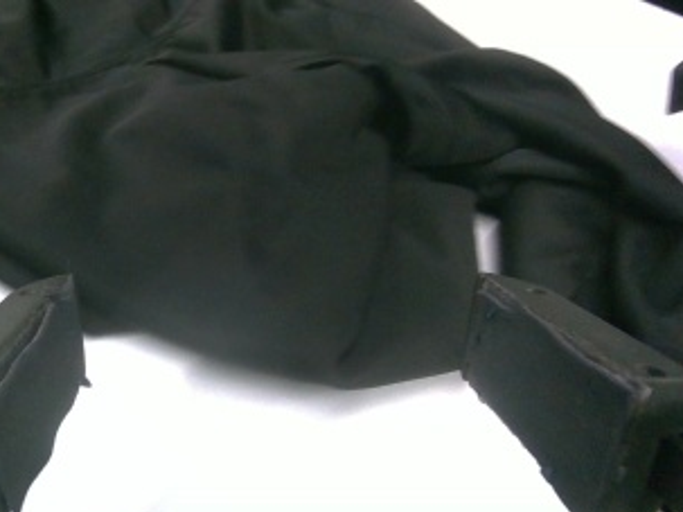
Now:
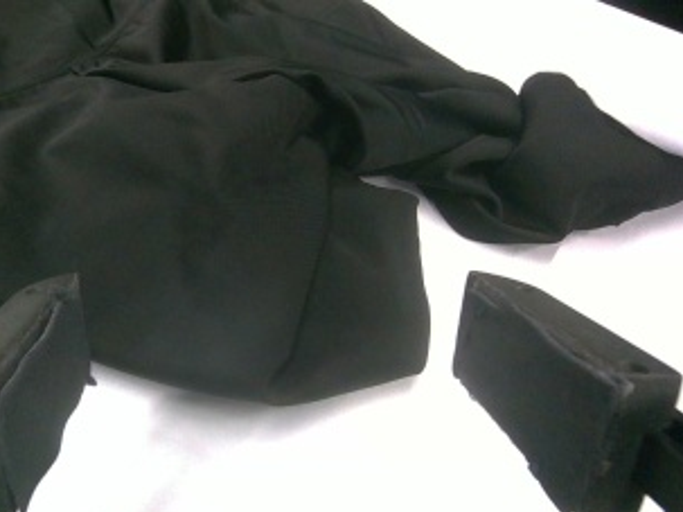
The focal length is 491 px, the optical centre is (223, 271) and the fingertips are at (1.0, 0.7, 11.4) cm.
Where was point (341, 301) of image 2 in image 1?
[404, 290]
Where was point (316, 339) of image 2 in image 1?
[380, 326]
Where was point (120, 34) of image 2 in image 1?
[177, 26]
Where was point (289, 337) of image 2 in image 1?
[354, 322]
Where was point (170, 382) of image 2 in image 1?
[230, 360]
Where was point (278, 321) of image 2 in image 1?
[343, 306]
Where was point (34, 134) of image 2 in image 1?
[98, 119]
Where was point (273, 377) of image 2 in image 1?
[339, 360]
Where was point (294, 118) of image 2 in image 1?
[358, 107]
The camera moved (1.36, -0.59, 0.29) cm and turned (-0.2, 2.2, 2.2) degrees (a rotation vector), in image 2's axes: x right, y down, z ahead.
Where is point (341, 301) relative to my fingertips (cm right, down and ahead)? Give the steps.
Same point in image 1: (404, 290)
Lens distortion: small
Without the rotation = (404, 290) rotated by (0.2, -2.2, -2.2) degrees = (383, 282)
Shift in x = 383 − 341 = 42 px
Pixels from centre = 383 − 223 = 160 px
Depth = (focal length × move right − pixels from centre × move ahead) / shift = (491 × 1.36 − 160 × 0.29) / 42 = (667.76 − 46.4) / 42 = 621.36 / 42 = 14.8 cm
Right of the camera = (x − centre x) × depth / focal length = (341 − 223) × 14.8 / 491 = 3.6 cm
Down from the camera = (y − centre y) × depth / focal length = (301 − 271) × 14.8 / 491 = 0.9 cm
Offset = (right, down, depth) − fingertips = (3.6, 0.9, 14.8) − (1.0, 0.7, 11.4) = (2.6, 0.2, 3.4) cm
Is that point where the fingertips would close? no
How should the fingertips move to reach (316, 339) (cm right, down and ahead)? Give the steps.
Same point in image 1: (380, 326)
Lens distortion: small
Without the rotation = (380, 326) rotated by (0.2, -2.2, -2.2) degrees = (361, 318)
Shift in x = 361 − 316 = 45 px
Pixels from centre = 361 − 223 = 138 px
Depth = (focal length × move right − pixels from centre × move ahead) / shift = (491 × 1.36 − 138 × 0.29) / 45 = (667.76 − 40.02) / 45 = 627.74 / 45 = 13.9 cm
Right of the camera = (x − centre x) × depth / focal length = (316 − 223) × 13.9 / 491 = 2.6 cm
Down from the camera = (y − centre y) × depth / focal length = (339 − 271) × 13.9 / 491 = 1.9 cm
Offset = (right, down, depth) − fingertips = (2.6, 1.9, 13.9) − (1.0, 0.7, 11.4) = (1.6, 1.2, 2.5) cm
Is that point where the fingertips would close? no
